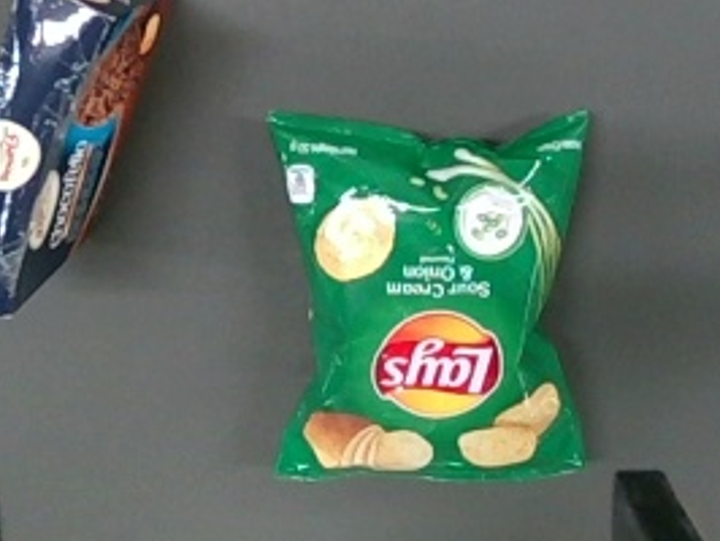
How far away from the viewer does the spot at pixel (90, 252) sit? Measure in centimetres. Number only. 57.9
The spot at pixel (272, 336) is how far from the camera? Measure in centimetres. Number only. 59.4
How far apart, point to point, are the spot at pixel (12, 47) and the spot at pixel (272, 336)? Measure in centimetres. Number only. 22.5
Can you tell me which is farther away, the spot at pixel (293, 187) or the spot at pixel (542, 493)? spot at pixel (542, 493)
